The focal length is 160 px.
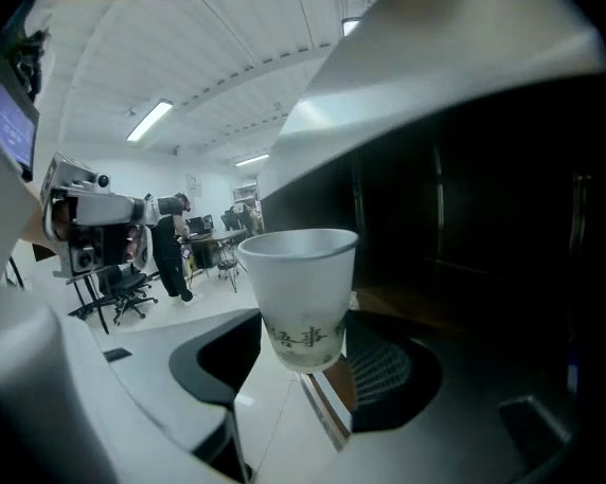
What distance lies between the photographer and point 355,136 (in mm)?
84

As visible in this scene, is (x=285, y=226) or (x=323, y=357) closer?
(x=323, y=357)

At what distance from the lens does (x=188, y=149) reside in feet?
9.750

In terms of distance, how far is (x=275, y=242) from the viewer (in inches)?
4.15

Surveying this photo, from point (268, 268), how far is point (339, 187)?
25.42 inches

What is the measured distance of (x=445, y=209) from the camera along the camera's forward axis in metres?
0.330

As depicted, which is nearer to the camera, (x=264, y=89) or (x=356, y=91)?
(x=356, y=91)

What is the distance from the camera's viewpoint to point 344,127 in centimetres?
9.0

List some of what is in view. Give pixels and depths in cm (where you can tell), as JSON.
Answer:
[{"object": "paper cup", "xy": [300, 276], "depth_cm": 7.0}, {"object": "dark shelf", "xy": [474, 225]}]

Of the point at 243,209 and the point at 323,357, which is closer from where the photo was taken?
the point at 323,357

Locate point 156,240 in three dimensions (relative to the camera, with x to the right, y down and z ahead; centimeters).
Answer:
(-170.4, 1.6, 147.5)

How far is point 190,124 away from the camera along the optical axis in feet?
6.894

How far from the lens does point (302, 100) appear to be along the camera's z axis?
0.126 metres

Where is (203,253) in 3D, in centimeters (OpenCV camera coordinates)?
(-179.1, 23.0, 263.0)

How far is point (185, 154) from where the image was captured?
2951mm

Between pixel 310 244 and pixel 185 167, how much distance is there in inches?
170.84

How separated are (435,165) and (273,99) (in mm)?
2839

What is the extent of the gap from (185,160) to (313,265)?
4.434m
